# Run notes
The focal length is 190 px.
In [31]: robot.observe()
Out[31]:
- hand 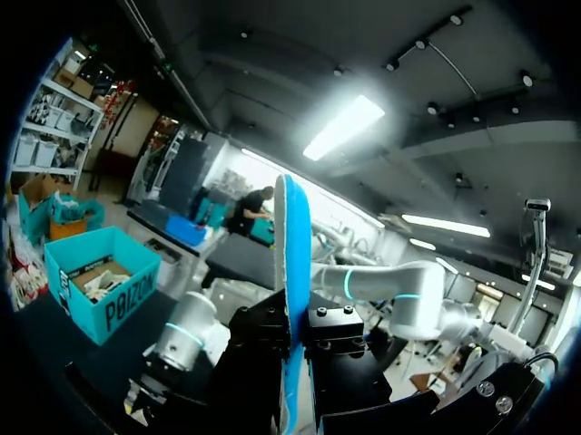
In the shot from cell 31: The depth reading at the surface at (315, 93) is 7.9 feet.
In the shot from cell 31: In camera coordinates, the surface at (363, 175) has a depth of 13.8 feet.
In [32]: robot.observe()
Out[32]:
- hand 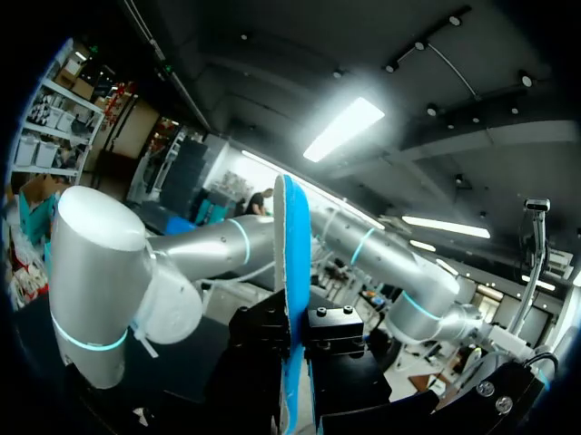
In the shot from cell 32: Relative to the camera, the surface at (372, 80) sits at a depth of 5.6 feet.
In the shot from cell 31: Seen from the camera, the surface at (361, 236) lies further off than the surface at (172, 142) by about 5.0 feet.
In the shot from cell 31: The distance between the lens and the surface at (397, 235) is 17.3 feet.
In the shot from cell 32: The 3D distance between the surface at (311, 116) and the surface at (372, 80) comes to 4.6 feet.
